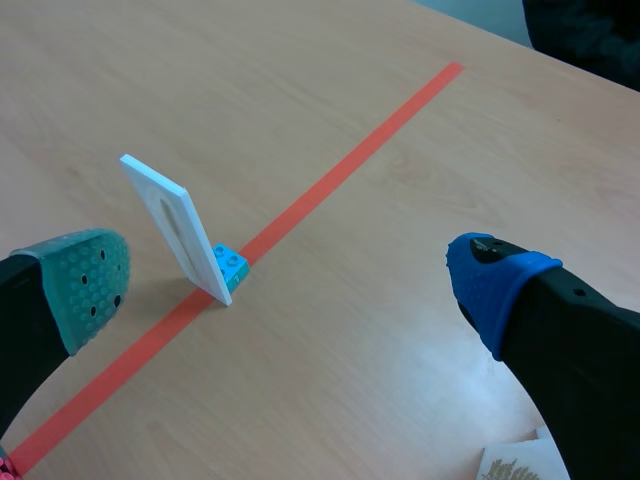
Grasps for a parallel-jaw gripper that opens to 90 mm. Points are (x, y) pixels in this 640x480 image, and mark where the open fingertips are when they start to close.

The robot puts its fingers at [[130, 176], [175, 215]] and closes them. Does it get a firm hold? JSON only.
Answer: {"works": false, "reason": "finger_hits_object"}

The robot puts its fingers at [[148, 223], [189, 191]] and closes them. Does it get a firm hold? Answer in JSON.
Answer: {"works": true}

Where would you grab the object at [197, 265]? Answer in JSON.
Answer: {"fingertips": [[143, 243], [191, 172]]}

